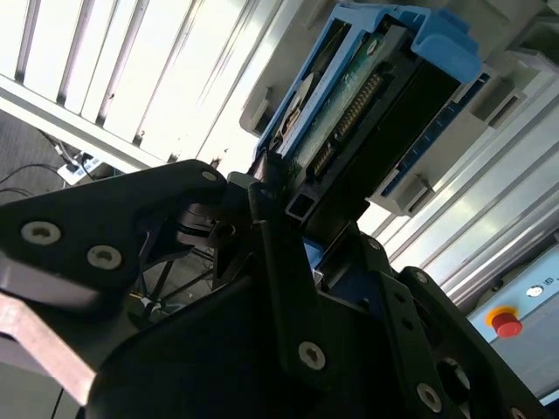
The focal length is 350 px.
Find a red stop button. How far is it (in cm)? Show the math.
Location: (505, 323)
Opposite edges: (500, 313), (513, 336)
Span in pixels = √((513 - 500)² + (336 - 313)²) = 26 px
Actual span ≈ 2.9 cm
Distance = focal length · actual span / span in pixels = 350 · 2.9 / 26 = 39.0 cm
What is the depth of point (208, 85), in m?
0.328
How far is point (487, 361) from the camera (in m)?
0.091
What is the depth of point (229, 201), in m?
0.115
